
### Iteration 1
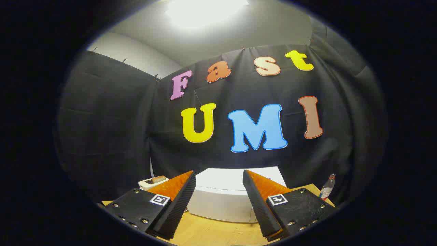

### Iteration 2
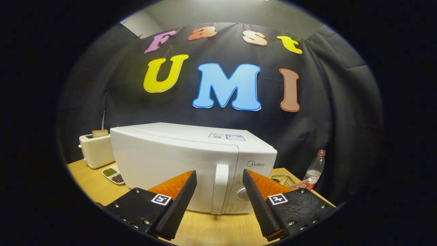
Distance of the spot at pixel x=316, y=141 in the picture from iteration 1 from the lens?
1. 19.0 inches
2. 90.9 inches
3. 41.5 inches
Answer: 1

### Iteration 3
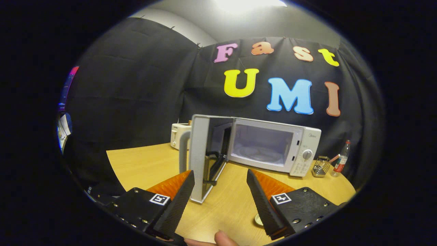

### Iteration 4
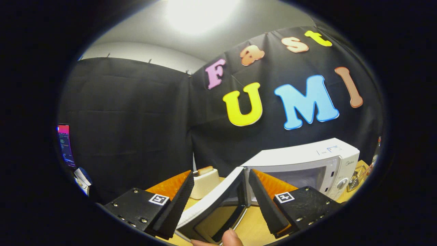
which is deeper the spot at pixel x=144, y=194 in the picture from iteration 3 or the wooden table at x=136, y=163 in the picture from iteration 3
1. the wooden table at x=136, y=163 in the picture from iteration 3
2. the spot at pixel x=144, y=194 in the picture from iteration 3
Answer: 1
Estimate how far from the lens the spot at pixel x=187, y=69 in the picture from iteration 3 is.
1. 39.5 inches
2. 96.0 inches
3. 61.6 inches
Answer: 1
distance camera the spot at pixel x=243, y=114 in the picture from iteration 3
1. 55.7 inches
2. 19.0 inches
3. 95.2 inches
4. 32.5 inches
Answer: 4
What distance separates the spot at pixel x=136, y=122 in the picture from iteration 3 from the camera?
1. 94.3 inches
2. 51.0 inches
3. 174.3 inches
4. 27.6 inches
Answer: 4
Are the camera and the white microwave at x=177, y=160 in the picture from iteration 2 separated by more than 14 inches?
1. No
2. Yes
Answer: 1
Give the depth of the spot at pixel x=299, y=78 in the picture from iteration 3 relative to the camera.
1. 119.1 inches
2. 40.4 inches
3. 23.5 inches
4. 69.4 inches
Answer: 3
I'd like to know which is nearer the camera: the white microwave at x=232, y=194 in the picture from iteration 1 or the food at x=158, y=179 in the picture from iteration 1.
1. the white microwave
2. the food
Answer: 1
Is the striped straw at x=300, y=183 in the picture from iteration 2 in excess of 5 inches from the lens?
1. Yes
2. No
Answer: 1
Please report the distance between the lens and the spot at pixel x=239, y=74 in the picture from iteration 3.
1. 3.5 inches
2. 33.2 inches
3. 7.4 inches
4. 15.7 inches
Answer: 2
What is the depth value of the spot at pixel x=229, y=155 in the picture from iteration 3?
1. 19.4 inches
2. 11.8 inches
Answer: 1
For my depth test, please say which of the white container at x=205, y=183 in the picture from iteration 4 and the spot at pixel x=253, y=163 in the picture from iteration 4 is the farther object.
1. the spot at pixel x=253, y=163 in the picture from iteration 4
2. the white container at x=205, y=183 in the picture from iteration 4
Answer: 2
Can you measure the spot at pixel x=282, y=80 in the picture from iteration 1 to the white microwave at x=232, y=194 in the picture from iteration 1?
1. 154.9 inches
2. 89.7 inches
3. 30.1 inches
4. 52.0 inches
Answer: 3
